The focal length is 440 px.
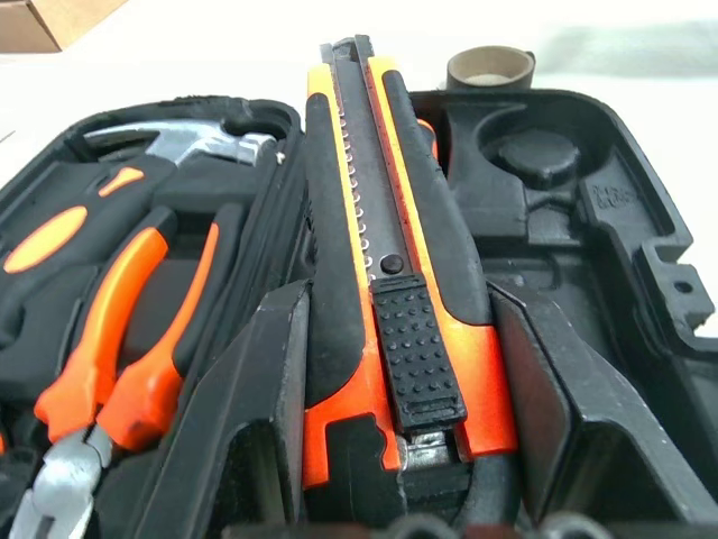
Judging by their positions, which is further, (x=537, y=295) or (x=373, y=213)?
(x=373, y=213)

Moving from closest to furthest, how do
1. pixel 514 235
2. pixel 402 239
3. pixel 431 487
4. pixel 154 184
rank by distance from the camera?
pixel 431 487
pixel 402 239
pixel 514 235
pixel 154 184

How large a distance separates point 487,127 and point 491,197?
0.051 metres

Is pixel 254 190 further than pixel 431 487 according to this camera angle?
Yes

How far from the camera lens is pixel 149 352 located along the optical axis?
14.5 centimetres

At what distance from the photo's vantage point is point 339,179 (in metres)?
0.119

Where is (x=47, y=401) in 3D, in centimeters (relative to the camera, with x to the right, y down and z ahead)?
(-9.5, 4.0, 13.5)

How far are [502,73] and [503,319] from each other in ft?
0.777

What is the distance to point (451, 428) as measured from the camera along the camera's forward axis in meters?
0.078

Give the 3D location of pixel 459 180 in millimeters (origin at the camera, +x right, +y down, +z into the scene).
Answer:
(42, -39, 186)

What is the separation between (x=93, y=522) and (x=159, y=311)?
69mm

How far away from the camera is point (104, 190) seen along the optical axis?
0.655 ft

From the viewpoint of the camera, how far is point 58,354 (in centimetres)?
14.8

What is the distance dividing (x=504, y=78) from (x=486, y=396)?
0.246m

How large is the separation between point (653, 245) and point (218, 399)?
147mm

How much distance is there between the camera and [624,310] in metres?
0.148

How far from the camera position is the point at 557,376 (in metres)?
0.065

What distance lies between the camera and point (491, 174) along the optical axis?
0.612 ft

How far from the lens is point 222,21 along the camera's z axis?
392 mm

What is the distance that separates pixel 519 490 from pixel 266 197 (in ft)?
0.484

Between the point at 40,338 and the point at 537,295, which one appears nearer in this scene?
the point at 537,295

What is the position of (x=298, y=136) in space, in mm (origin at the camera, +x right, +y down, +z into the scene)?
(-29, -67, 217)

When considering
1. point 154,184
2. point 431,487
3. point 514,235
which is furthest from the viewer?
point 154,184
